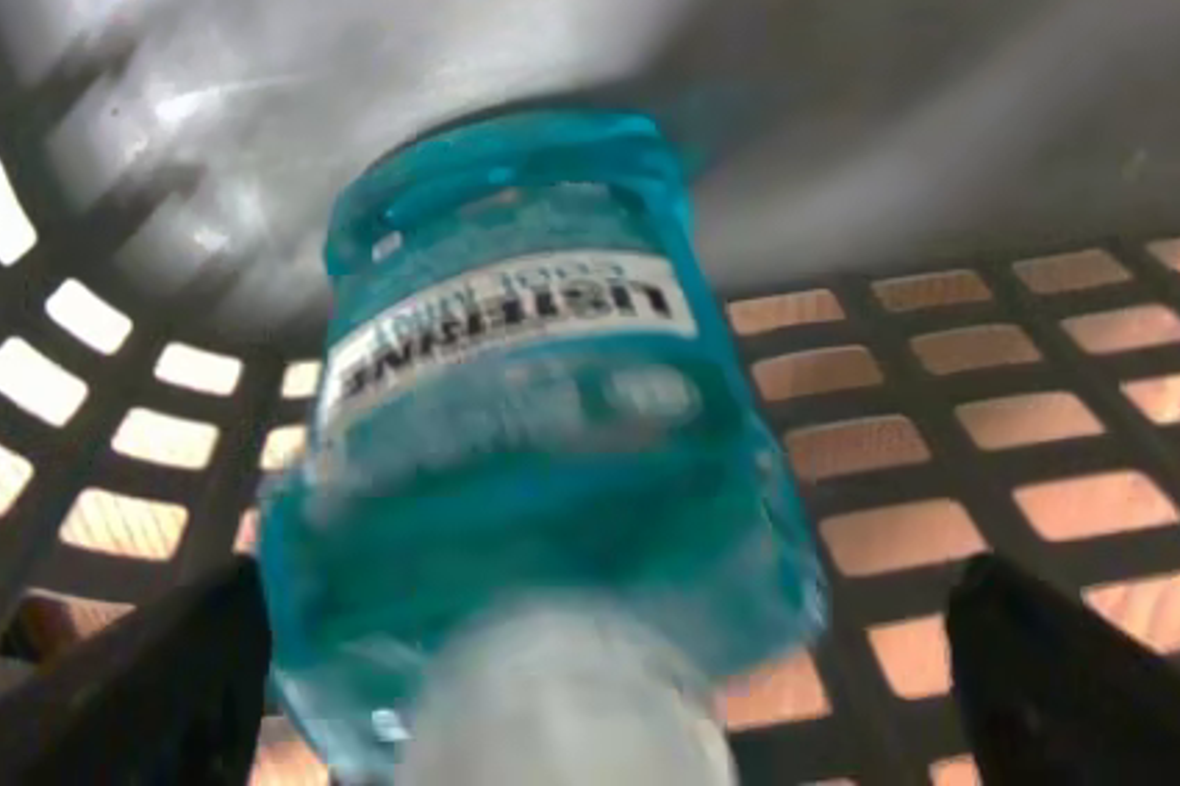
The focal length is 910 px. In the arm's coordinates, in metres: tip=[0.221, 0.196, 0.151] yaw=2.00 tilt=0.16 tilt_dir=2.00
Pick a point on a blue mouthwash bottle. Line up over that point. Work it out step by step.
Blue mouthwash bottle: pixel (526, 381)
Where the gripper would land: (592, 607)
Offset right in the picture: about -0.004 m
Offset up in the picture: about 0.012 m
Picture right, in the arm's axes = (cos(yaw), sin(yaw)) = (cos(2.00), sin(2.00)) = (-0.416, 0.909)
Picture up, in the arm's axes = (-sin(yaw), cos(yaw)) = (-0.909, -0.416)
Move = offset right * picture right + offset up * picture up = -0.004 * (-0.416, 0.909) + 0.012 * (-0.909, -0.416) = (-0.009, -0.009) m
Target = tip + move = (0.221, 0.196) + (-0.009, -0.009) = (0.212, 0.187) m
Distance to move = sqrt((-0.009)^2 + (-0.009)^2) = 0.013 m
Lined up before moving (within 0.02 m)? 0.013 < 0.02, so yes
